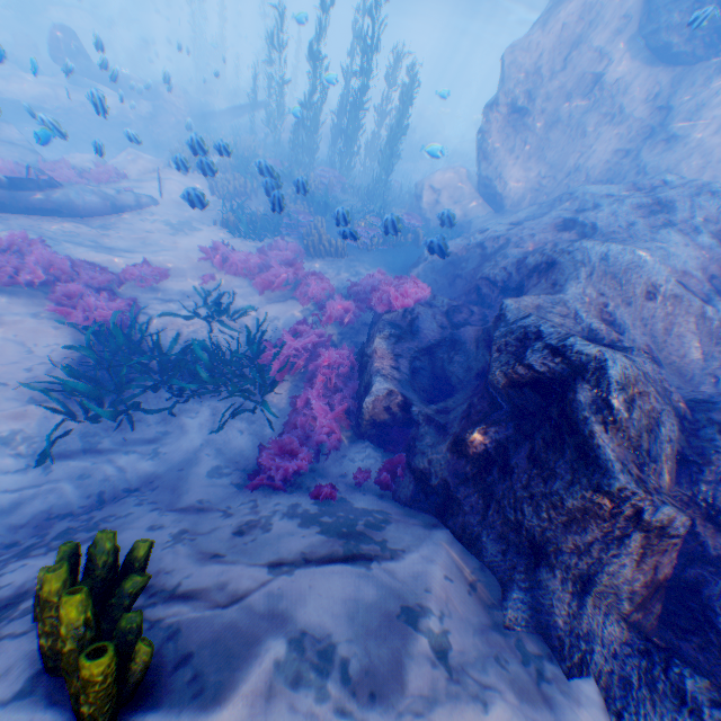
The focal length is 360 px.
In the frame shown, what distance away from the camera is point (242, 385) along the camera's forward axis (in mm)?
6590

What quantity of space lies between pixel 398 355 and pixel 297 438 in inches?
98.5

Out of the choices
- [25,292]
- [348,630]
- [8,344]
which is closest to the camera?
[348,630]

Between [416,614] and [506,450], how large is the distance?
2407mm

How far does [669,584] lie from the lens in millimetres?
3756

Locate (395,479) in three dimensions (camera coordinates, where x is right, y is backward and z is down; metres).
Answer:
(0.55, -5.61, 1.85)

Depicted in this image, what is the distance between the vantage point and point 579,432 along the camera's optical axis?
3650 mm

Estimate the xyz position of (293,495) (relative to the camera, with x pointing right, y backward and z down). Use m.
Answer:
(-0.95, -5.11, 1.91)

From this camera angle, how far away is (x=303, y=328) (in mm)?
8297

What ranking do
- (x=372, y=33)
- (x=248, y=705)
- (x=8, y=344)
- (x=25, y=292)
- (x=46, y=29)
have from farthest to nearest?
(x=46, y=29), (x=372, y=33), (x=25, y=292), (x=8, y=344), (x=248, y=705)

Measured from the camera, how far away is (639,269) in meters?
6.20

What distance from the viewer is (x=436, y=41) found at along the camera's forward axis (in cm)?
6556

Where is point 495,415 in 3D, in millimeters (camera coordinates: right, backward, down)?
(1775, -4754, 721)

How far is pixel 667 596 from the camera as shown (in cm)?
368

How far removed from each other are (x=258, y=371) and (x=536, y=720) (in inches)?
247

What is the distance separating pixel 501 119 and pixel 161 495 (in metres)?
16.5

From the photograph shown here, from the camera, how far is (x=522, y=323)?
4934 mm

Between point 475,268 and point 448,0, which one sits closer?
point 475,268

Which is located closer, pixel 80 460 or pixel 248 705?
pixel 248 705

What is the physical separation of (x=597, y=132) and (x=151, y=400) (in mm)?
16481

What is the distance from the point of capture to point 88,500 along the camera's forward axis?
502cm

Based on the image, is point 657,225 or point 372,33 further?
point 372,33

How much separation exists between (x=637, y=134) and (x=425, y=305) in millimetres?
11377
